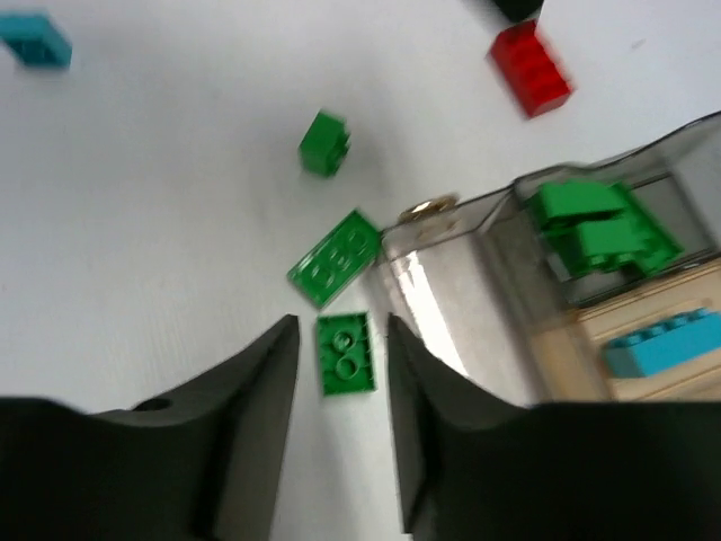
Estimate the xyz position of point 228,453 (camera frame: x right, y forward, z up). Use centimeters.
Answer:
(-2.2, 7.1, -2.9)

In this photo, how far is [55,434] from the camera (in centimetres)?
3.6

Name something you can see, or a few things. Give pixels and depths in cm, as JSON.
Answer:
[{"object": "green plate", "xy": [335, 257], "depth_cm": 28.9}, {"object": "small green lego", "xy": [345, 353], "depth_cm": 26.8}]

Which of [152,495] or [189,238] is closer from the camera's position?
[152,495]

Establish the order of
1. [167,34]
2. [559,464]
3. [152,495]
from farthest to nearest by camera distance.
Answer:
1. [167,34]
2. [152,495]
3. [559,464]

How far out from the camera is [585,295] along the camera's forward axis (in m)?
0.292

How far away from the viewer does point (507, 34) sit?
0.320m

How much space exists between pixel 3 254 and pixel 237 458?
30.9cm

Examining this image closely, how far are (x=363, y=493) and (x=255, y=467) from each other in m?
0.199

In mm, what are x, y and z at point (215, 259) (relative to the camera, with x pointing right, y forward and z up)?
(-97, 295, 12)

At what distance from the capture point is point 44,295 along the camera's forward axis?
0.286 m

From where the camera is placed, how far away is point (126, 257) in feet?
0.964

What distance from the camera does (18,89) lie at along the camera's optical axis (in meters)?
0.320

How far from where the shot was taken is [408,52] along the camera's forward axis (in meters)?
0.337

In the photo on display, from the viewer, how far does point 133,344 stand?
28.1 cm

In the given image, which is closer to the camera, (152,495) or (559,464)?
(559,464)

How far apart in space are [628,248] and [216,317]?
24.9cm

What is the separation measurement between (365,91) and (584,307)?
0.216m
